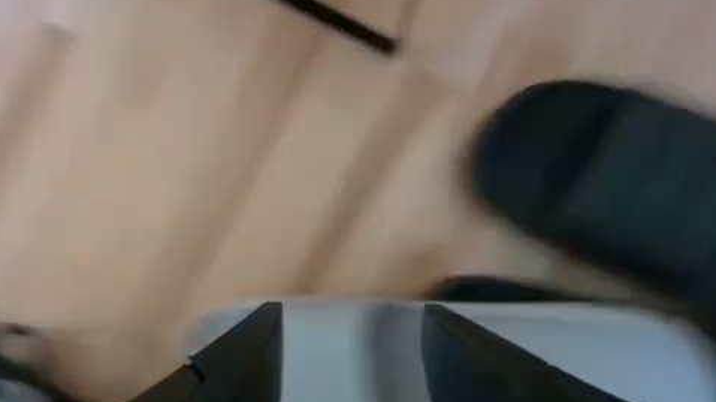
* **lateral gap from the jaws to the black slide at 625,177:** right 142mm
* **approach-axis distance from the fingertips to the black slide at 625,177:** 131mm
* **vertical gripper jog to the black slide at 625,177 in wrist frame:** up 4mm
